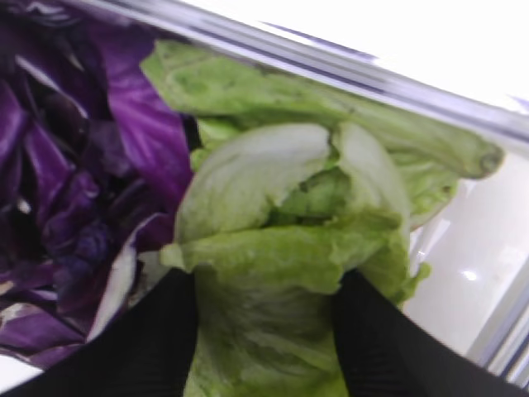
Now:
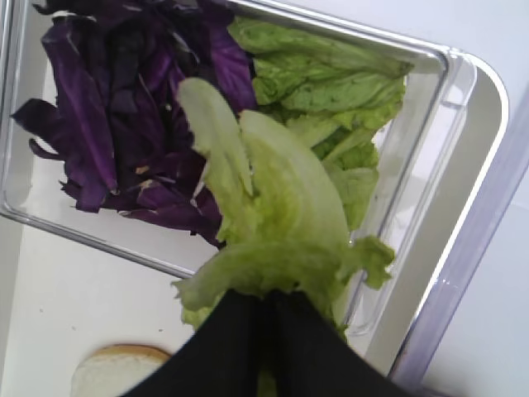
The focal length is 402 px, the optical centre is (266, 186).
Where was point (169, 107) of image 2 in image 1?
[25, 208]
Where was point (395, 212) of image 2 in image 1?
hidden
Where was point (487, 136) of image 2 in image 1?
out of view
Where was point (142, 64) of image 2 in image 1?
out of view
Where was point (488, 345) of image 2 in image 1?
out of view
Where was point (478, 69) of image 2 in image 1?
out of view
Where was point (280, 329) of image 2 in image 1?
on the gripper
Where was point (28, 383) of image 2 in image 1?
out of view
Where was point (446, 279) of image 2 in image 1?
out of view
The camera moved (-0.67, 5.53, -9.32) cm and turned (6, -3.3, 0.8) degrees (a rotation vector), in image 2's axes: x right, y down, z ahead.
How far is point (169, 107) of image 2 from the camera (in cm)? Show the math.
Same point in image 1: (25, 208)
Lens distortion: small
Corrected for the turn = (25, 208) rotated by (-6, 3.3, -0.8) degrees = (54, 252)
Shift in y = 252 − 107 = 145 px
Pixels from centre = 252 − 186 = 66 px
Depth = (focal length × move down − pixels from centre × move ahead) / shift = (402 × 5.53 − 66 × (-9.32)) / 145 = (2223.06 − (-615.12)) / 145 = 2838.18 / 145 = 19.6 cm
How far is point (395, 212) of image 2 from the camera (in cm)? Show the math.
Same point in image 1: hidden, so can't triangulate
Depth by eye ≈ 22.4 cm
